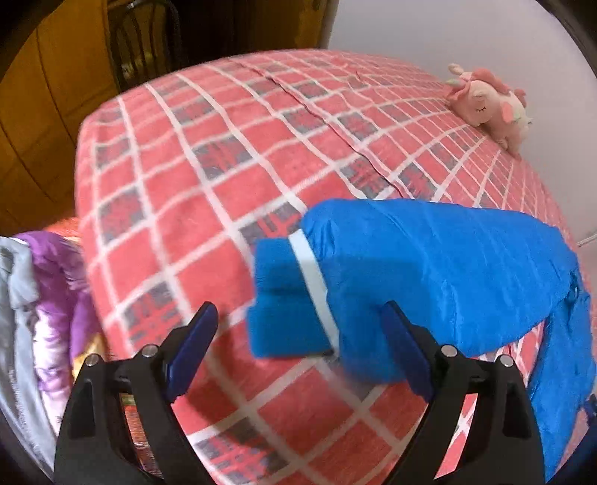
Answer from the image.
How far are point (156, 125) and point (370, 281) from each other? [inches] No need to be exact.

11

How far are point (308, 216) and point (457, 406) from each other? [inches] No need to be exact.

5

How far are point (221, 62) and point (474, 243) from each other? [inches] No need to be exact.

18

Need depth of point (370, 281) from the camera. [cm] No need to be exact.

13

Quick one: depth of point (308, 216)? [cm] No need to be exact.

15

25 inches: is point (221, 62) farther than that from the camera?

No.

